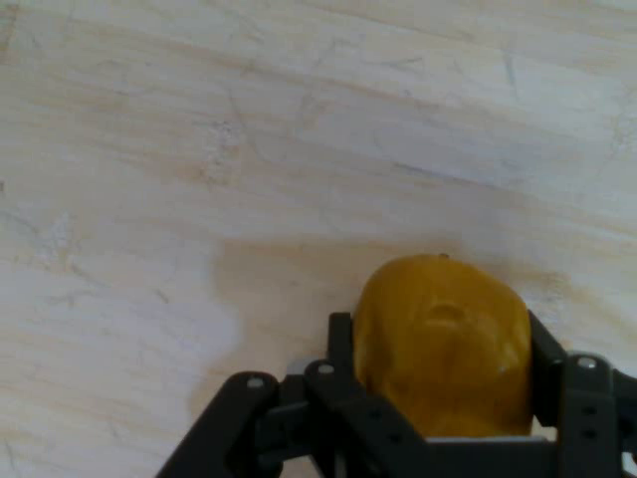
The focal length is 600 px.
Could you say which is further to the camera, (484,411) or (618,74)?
(618,74)

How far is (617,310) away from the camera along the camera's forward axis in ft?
0.72

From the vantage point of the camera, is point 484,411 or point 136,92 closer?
point 484,411

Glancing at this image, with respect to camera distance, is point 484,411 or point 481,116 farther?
point 481,116

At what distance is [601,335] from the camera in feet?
0.72

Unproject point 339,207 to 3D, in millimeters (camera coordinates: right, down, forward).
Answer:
(8, -12, 228)

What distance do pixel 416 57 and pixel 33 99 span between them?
0.490 feet

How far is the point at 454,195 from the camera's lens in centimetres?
22.5

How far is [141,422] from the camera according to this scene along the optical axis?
23.1 centimetres

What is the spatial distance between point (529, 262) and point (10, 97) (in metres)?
0.21

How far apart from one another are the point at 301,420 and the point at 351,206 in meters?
0.11

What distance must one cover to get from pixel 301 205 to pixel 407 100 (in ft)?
0.18

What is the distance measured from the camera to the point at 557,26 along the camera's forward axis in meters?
0.23

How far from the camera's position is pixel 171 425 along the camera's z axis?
0.23 m

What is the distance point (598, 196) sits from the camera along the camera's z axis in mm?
221

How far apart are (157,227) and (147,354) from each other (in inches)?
1.91

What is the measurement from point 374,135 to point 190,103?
7.2 cm

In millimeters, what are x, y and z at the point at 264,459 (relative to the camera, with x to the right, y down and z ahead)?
(-12, 48, 131)

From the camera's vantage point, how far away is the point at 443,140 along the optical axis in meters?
0.23

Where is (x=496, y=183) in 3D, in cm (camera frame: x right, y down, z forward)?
(6.6, -2.0, 22.4)

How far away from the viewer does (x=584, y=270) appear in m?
0.22
